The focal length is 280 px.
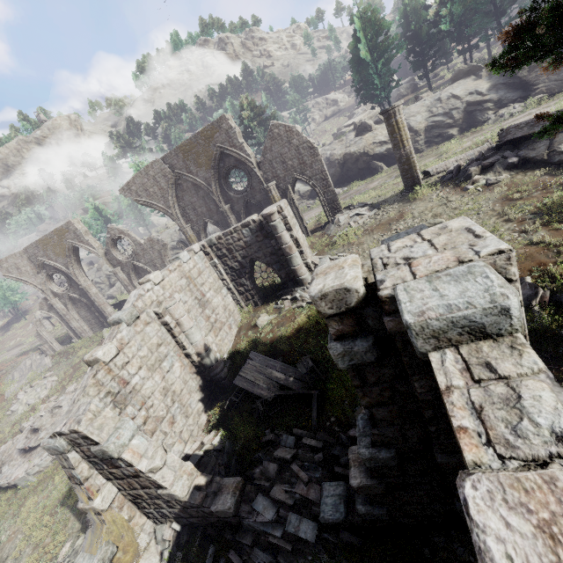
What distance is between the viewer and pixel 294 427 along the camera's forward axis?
923cm

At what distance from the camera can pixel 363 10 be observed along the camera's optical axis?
27703mm

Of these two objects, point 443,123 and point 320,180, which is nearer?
point 320,180

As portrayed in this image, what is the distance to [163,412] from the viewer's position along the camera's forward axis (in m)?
9.96

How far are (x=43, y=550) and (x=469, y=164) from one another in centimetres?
2560

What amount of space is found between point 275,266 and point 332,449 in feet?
29.8

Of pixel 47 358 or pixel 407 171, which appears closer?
pixel 407 171

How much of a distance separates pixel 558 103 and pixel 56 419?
3468cm

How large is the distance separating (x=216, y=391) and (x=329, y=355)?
5.30 meters

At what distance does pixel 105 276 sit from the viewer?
43469 millimetres

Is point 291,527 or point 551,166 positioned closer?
point 291,527

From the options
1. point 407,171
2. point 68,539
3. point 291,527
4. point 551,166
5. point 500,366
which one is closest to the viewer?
point 500,366

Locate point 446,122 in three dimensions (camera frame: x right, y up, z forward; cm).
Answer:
(1473, 1418, 2514)

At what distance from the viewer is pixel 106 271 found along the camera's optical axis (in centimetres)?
4344

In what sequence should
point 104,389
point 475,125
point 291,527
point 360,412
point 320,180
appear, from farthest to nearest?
point 475,125
point 320,180
point 104,389
point 360,412
point 291,527

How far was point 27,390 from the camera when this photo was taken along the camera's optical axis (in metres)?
22.3

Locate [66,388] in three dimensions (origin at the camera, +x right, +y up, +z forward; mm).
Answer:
(-16033, -7968, 20984)

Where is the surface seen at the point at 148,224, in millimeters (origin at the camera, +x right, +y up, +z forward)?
(-32608, 13883, 68875)

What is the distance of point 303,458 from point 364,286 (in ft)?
22.1

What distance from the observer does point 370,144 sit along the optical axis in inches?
1120

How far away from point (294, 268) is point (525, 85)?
25370 mm

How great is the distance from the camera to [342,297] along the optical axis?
11.5 ft

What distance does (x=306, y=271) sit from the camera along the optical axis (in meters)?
14.3
